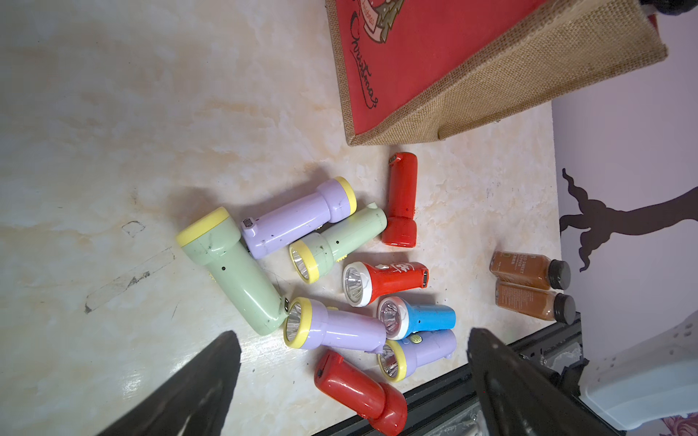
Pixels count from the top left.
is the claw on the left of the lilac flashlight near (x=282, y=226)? No
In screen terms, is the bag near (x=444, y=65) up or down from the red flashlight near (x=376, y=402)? Up
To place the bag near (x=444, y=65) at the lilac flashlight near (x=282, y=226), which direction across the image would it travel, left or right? Left
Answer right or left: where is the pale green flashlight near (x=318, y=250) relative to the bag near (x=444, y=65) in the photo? Left
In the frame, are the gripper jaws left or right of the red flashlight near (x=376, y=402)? Left
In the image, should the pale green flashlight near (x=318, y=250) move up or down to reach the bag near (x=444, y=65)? Up
